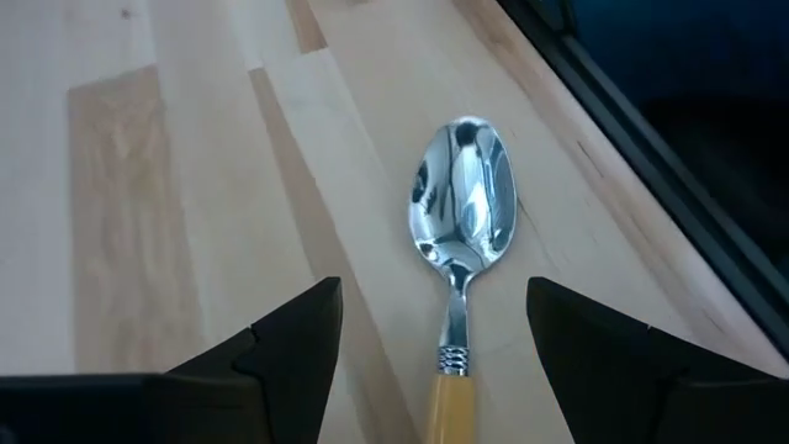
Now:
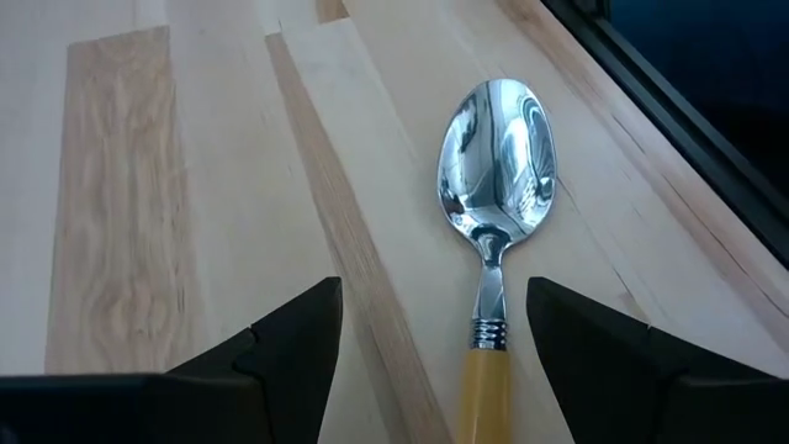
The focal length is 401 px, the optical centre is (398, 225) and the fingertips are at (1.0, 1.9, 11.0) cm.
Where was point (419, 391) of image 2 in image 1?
[395, 410]
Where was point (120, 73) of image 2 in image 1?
[116, 118]
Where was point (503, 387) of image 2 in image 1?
[467, 408]
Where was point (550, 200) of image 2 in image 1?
[510, 233]
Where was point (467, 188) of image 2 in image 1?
[436, 223]
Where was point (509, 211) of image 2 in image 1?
[472, 245]
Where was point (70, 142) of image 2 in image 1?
[78, 188]
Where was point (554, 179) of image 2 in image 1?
[515, 213]
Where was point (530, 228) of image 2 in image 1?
[491, 260]
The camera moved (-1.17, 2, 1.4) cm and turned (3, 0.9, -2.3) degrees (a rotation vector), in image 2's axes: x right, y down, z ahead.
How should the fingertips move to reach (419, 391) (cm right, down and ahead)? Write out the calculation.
In image 1: (395, 410)
Lens distortion: small
Without the rotation = (395, 410) rotated by (-3, -0.9, 2.3) degrees = (380, 436)
Shift in y = 436 - 391 = 45 px
Pixels from centre = 436 - 225 = 211 px
Depth = (focal length × move down - pixels from centre × move ahead) / shift = (401 × 2 - 211 × 1.4) / 45 = (802 - 295.4) / 45 = 506.6 / 45 = 11.3 cm
Right of the camera = (x - centre x) × depth / focal length = (419 - 398) × 11.3 / 401 = 0.6 cm
Down from the camera = (y - centre y) × depth / focal length = (391 - 225) × 11.3 / 401 = 4.7 cm
Offset = (right, down, depth) - fingertips = (0.6, 4.7, 11.3) - (1.0, 1.9, 11.0) = (-0.4, 2.8, 0.3) cm
Between the fingers? no
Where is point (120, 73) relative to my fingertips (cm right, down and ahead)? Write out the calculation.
In image 1: (116, 118)
Lens distortion: small
Without the rotation = (116, 118) rotated by (-3, -0.9, 2.3) degrees = (114, 128)
Shift in y = 128 - 73 = 55 px
Pixels from centre = 128 - 225 = -97 px
Depth = (focal length × move down - pixels from centre × move ahead) / shift = (401 × 2 - (-97) × 1.4) / 55 = (802 - (-135.8)) / 55 = 937.8 / 55 = 17.1 cm
Right of the camera ≈ -12.1 cm
Down from the camera ≈ -6.6 cm
Offset = (right, down, depth) - fingertips = (-12.1, -6.6, 17.1) - (1.0, 1.9, 11.0) = (-13.1, -8.5, 6.1) cm
Between the fingers? no
